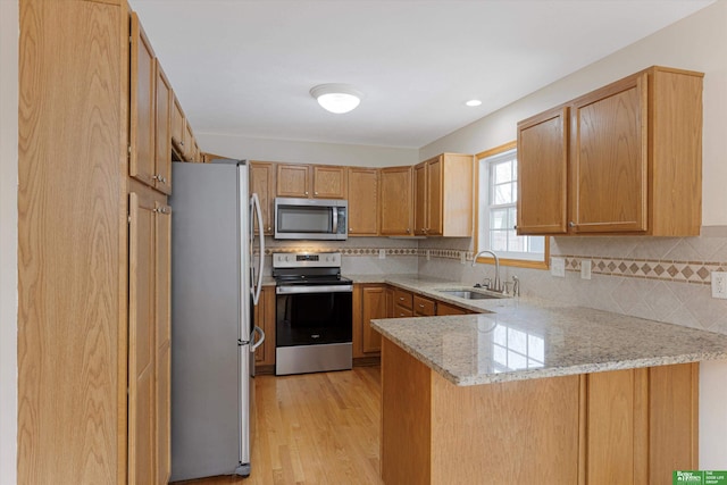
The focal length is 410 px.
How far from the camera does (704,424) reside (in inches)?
73.7

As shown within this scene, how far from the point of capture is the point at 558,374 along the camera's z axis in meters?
1.37

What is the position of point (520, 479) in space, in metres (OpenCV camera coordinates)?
(0.64, 0.96, 1.67)

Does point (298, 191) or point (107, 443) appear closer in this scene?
point (107, 443)

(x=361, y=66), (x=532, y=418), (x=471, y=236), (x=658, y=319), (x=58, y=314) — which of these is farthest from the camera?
(x=471, y=236)

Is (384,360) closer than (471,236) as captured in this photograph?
Yes

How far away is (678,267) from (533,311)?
74 centimetres

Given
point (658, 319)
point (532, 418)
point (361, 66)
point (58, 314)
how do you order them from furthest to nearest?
1. point (361, 66)
2. point (658, 319)
3. point (532, 418)
4. point (58, 314)

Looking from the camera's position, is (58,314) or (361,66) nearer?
(58,314)

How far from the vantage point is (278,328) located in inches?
158

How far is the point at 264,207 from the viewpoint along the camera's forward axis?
14.2 ft

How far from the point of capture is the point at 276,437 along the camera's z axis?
2.75m

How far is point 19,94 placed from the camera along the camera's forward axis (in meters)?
1.26

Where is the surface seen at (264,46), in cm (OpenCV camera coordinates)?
(-57, -113, 237)

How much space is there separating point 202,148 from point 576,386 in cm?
401

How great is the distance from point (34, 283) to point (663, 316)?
2667 mm

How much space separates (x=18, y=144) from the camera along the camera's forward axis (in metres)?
1.26

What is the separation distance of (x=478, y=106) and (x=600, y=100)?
1.44 meters

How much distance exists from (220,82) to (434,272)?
2.90 metres

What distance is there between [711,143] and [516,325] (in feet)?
3.96

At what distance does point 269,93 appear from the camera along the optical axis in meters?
3.14

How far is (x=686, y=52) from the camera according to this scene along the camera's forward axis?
2.00 metres

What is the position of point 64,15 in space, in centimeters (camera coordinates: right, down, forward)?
(-94, -71, 129)
